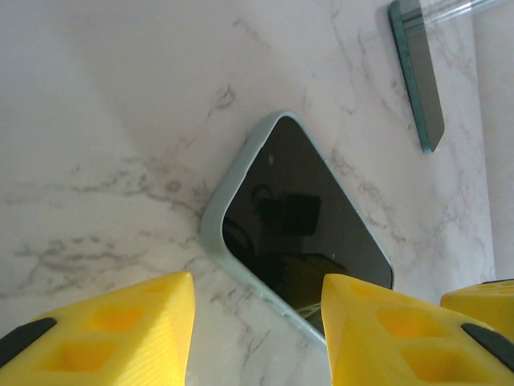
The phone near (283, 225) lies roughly 4 cm from the fingertips.
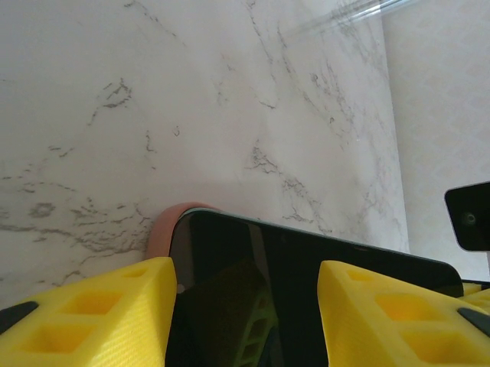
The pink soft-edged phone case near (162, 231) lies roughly 3 cm from the fingertips.
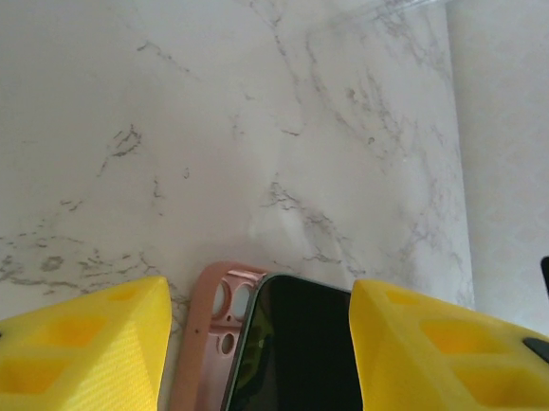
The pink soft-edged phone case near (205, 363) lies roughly 5 cm from the fingertips.
